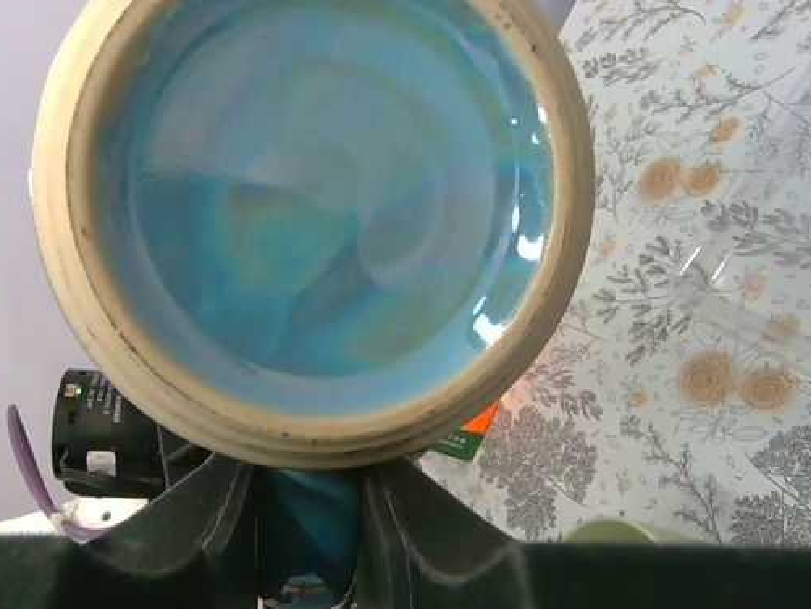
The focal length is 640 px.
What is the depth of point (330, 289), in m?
0.095
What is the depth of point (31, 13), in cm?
60.5
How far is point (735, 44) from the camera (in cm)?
49.3
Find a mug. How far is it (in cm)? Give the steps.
Location: (312, 167)
Edges: (34, 208), (592, 208)
Apparent span = 592 - 34 = 558 px
True span: about 8.4 cm
Depth = focal length * true span / apparent span = 640 * 8.4 / 558 = 9.6 cm
